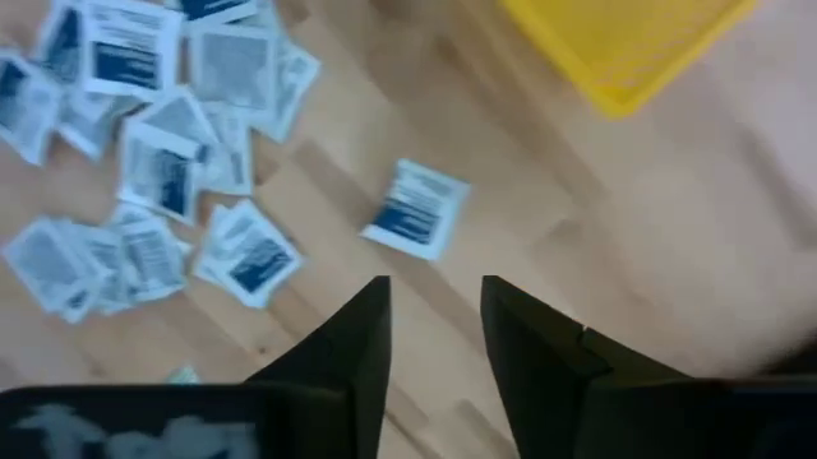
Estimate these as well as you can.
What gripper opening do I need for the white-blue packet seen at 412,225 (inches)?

1.6 inches.

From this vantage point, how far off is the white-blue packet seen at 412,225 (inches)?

9.5 inches.

